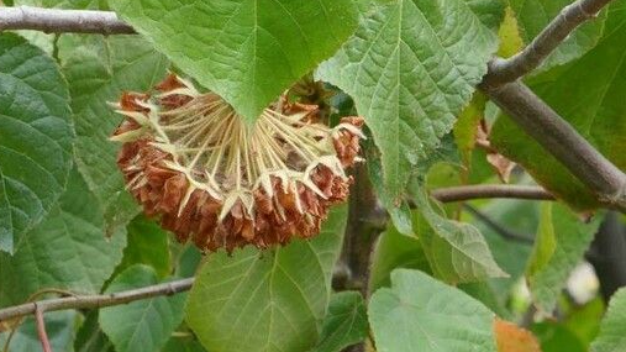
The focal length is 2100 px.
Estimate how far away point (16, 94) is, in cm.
110.3
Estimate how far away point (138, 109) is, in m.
0.995
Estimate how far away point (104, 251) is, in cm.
124.3
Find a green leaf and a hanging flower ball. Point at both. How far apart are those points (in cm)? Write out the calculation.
Green leaf: at (429, 27), depth ≈ 102.0 cm
Hanging flower ball: at (232, 166), depth ≈ 98.1 cm
Offset in the image plane ≈ 11.7 cm
Depth offset = 102.0 - 98.1 = 3.9 cm
Total distance = √(offset in the image plane² + depth offset²) = √(11.7² + 3.9²) = 12.3 cm
